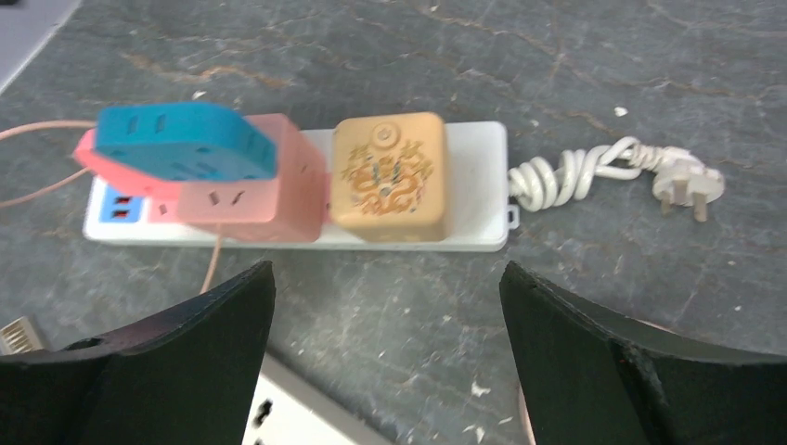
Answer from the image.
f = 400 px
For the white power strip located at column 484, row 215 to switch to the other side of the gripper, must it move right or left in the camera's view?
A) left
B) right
A
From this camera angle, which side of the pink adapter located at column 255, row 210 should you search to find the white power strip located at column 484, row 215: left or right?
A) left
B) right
B
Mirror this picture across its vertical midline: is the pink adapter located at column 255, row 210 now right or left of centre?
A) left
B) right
B
